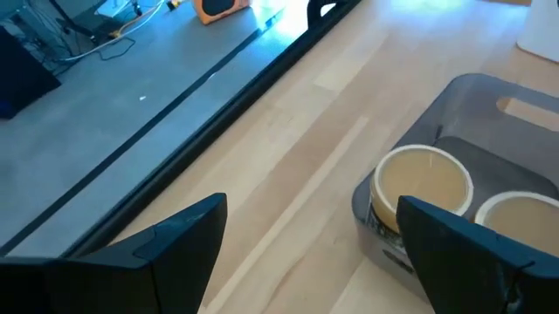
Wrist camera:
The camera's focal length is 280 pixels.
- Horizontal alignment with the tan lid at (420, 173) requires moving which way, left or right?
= right
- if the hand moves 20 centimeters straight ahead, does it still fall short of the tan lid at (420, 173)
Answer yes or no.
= no
